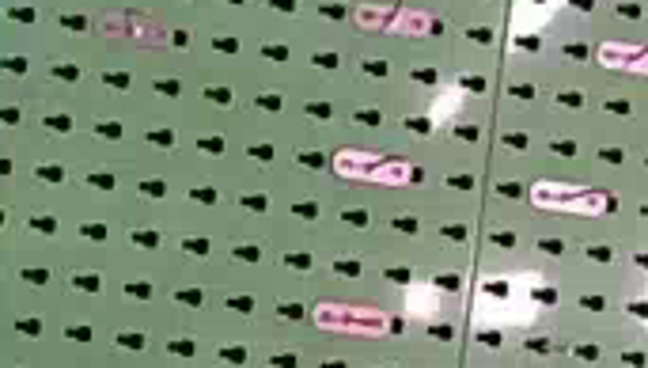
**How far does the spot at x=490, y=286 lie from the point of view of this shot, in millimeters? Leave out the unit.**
837

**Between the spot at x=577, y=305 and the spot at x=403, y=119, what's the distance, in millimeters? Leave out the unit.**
254

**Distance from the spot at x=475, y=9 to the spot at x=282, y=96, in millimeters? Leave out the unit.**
214

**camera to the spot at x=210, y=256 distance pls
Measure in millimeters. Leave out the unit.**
789

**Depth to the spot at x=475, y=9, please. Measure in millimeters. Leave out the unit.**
856

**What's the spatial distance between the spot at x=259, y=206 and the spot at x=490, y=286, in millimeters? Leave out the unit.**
248

